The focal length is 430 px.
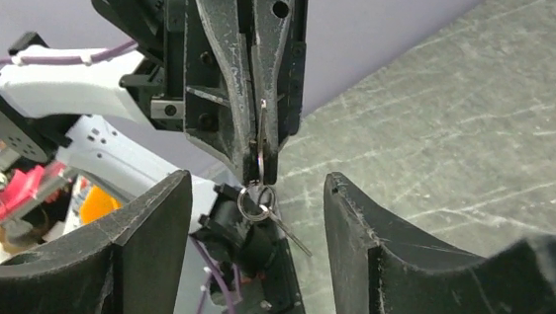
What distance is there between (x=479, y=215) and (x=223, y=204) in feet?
1.05

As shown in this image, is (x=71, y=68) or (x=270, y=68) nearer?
(x=270, y=68)

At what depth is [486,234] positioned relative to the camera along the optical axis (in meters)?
0.50

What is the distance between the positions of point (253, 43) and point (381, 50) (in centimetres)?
68.6

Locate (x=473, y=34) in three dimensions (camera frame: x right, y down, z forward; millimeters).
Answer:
(335, -211, 722)

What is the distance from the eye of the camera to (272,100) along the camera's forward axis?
6.31 inches

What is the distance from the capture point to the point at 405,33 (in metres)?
0.80

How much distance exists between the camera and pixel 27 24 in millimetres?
671

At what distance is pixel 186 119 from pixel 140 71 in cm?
16.9

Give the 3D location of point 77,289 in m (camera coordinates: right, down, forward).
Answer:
(-0.029, 0.019, 0.063)

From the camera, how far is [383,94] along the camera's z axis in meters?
0.76

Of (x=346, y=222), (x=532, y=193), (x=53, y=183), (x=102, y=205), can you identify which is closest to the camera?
(x=346, y=222)

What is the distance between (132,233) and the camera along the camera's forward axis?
0.298 feet

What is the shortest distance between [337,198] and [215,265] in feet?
1.91

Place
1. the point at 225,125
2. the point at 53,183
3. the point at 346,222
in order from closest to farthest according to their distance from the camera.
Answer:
the point at 346,222, the point at 225,125, the point at 53,183

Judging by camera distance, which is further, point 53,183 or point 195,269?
point 53,183

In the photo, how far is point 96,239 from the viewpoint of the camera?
0.09m

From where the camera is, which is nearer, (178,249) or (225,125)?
(178,249)

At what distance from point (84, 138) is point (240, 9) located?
0.38 meters

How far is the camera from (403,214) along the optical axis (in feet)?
1.91

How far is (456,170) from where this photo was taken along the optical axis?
1.892 ft

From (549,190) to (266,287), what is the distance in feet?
1.25

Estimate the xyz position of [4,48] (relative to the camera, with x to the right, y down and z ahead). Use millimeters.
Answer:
(-452, -179, 688)
